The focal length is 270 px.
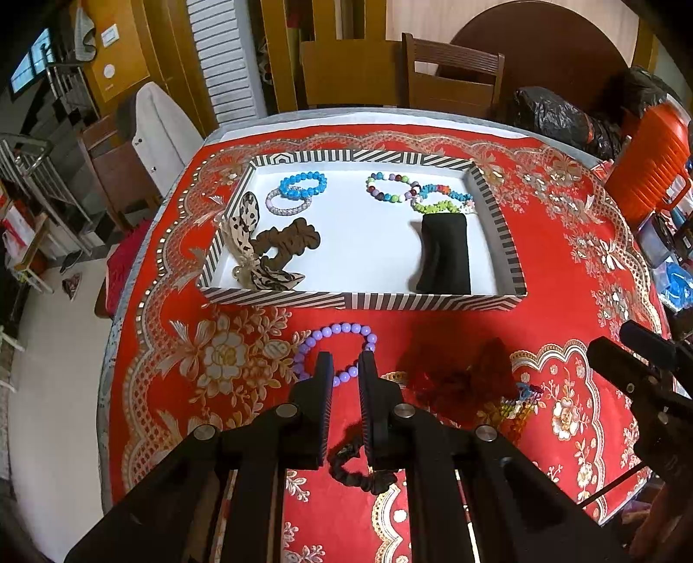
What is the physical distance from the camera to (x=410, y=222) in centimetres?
31.1

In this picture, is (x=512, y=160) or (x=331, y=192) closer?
(x=331, y=192)

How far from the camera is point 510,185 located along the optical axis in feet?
1.190

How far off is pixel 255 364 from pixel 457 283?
20.7cm

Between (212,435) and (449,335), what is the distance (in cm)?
22.7

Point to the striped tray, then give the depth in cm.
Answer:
[360, 301], 23.9 cm

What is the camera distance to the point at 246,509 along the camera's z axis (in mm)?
40

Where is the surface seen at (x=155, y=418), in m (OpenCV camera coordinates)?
(-0.200, 0.133, 0.201)

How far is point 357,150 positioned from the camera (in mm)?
335

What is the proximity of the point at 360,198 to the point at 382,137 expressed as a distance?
190 mm

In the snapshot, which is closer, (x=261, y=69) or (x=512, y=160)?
(x=512, y=160)

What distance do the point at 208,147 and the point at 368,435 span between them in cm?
59.1

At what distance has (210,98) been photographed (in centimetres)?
77.1

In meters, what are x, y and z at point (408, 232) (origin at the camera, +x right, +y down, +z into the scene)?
(0.073, -0.069, 0.304)

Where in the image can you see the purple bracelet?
(336, 351)

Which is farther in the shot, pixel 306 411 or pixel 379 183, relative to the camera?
pixel 379 183

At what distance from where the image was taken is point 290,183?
0.348m

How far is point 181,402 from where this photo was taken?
0.212 m

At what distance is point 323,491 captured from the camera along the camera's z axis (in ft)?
0.580
